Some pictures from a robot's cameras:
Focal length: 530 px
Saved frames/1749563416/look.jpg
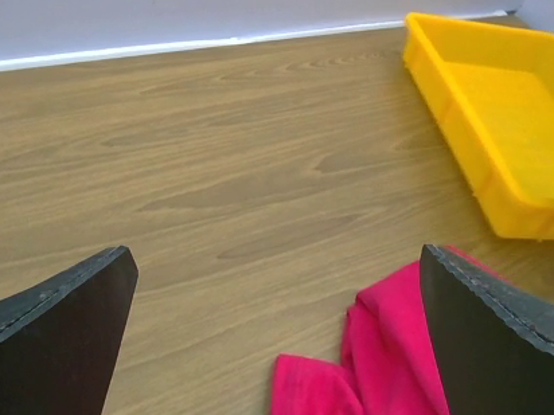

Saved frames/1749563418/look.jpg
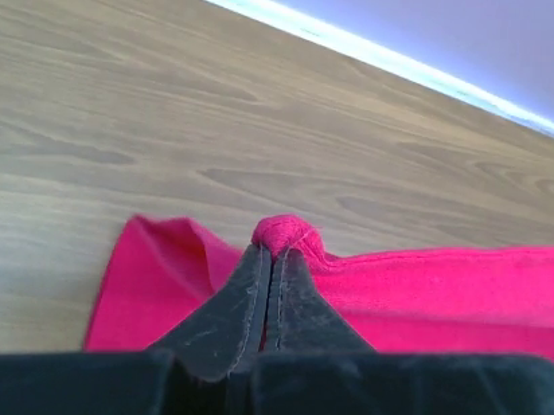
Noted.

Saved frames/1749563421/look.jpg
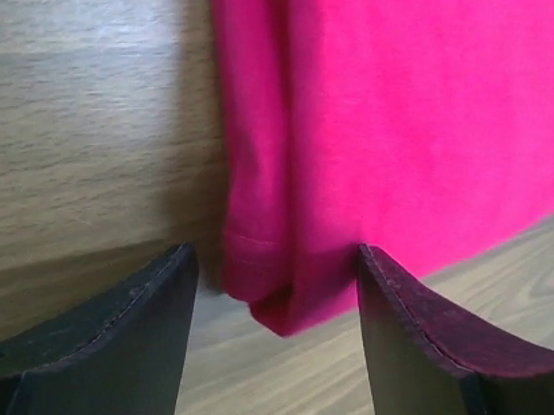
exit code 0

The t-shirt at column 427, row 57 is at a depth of 17.6 cm.
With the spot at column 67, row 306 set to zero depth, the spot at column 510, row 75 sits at 7.3 cm.
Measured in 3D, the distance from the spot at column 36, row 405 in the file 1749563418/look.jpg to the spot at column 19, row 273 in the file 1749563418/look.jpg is 34.4 cm.
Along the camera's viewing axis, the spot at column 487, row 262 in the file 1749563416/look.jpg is 51.4 cm out.
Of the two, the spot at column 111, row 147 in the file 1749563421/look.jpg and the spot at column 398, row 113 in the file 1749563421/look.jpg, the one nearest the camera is the spot at column 111, row 147 in the file 1749563421/look.jpg.
